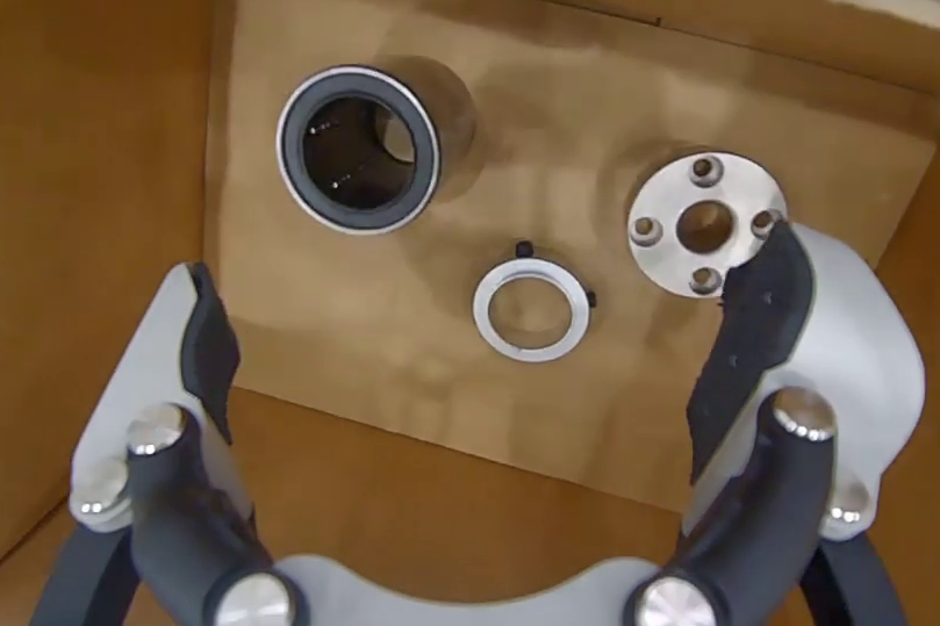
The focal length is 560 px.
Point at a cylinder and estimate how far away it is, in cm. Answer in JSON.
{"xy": [370, 145], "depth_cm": 21.2}
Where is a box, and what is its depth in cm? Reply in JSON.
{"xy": [49, 14], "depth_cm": 15.2}
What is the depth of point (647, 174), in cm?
22.0
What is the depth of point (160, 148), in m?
0.216
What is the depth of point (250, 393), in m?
0.289
